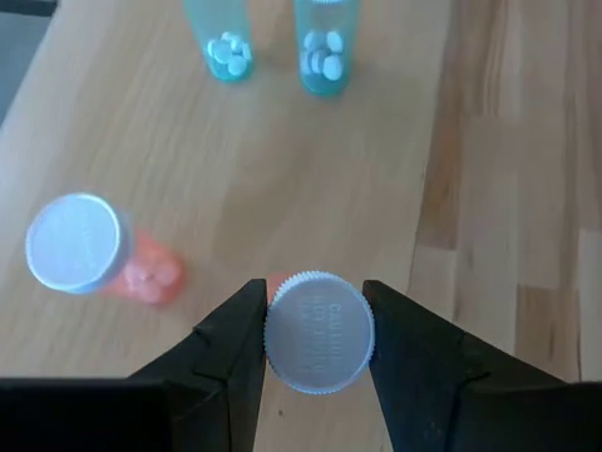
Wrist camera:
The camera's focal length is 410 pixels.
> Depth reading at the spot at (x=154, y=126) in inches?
7 inches.
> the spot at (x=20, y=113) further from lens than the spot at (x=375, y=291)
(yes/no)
Yes.
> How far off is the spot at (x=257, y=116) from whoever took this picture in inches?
7 inches.
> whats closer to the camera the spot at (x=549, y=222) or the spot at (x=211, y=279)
The spot at (x=211, y=279).
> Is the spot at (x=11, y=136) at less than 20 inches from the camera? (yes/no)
Yes.
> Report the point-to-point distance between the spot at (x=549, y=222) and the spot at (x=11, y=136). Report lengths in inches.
14 inches.
